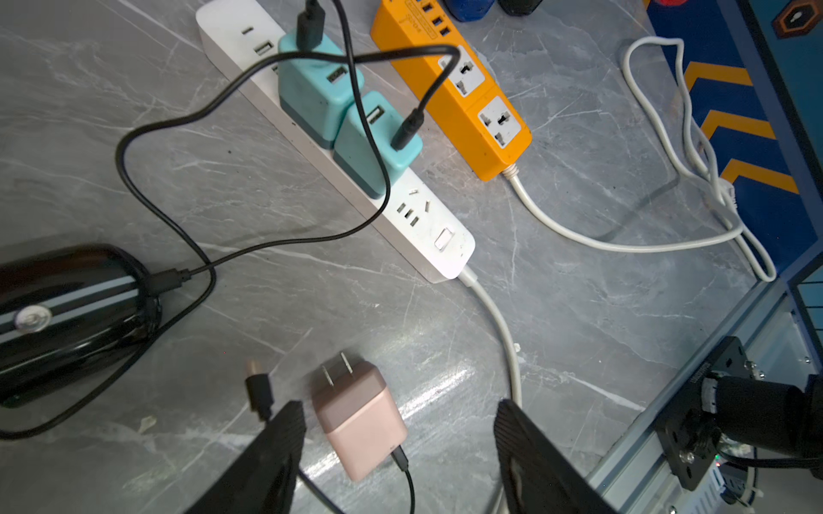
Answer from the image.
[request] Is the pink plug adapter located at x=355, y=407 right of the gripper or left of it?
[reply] left
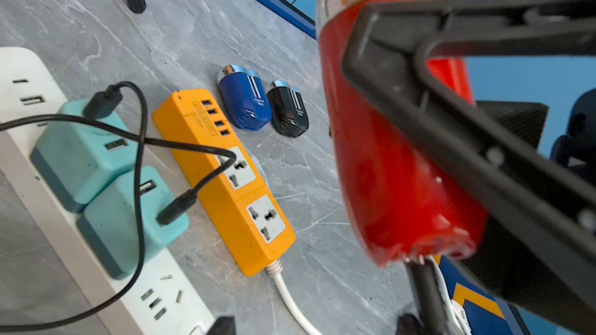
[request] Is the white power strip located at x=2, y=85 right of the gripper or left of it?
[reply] left
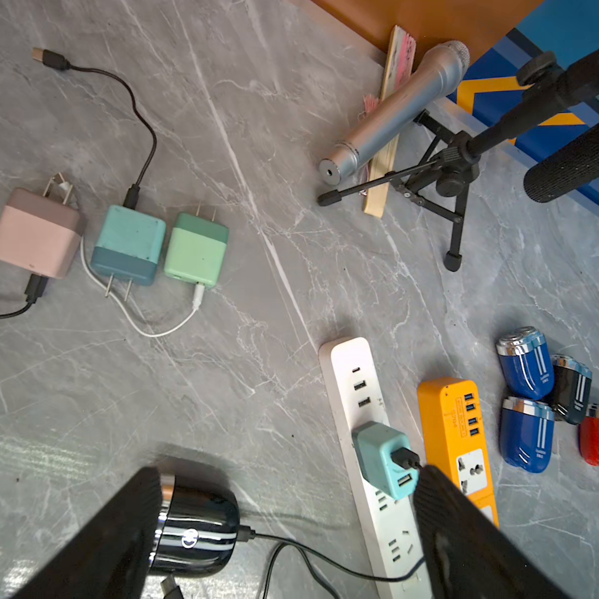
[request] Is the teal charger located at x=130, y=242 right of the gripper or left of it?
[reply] left
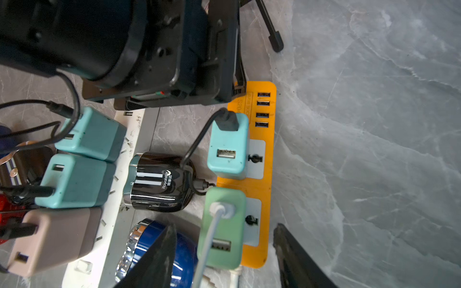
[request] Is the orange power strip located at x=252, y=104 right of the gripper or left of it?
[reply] right
